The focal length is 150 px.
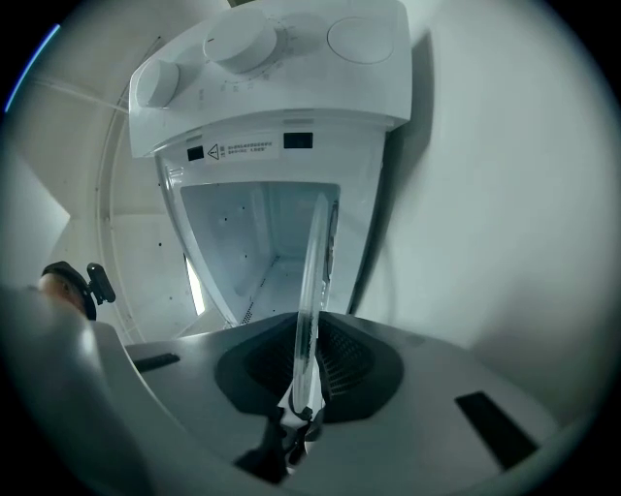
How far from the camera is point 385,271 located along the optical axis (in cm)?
12.8

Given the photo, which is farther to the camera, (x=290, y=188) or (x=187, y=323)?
(x=187, y=323)

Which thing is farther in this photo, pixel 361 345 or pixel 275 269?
pixel 275 269

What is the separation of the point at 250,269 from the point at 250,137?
1.023ft

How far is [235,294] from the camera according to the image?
0.856 feet

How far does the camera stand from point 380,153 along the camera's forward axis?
0.093m

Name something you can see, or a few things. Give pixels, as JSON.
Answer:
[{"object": "control panel", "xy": [271, 58]}]

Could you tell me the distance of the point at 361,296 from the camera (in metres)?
0.189

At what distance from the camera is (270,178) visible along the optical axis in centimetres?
11.3

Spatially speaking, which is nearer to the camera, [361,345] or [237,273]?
[361,345]

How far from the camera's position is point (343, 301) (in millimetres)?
181

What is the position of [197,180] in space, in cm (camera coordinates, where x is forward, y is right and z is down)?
(11.8, -11.6, -6.5)

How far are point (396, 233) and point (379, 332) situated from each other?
7.8cm

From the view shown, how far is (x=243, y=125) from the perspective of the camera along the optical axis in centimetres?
8.7

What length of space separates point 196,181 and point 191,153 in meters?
0.029

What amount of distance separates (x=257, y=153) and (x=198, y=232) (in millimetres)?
132

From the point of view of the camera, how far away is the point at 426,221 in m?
0.074

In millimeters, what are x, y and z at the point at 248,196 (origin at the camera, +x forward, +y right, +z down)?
(318, -149, -114)
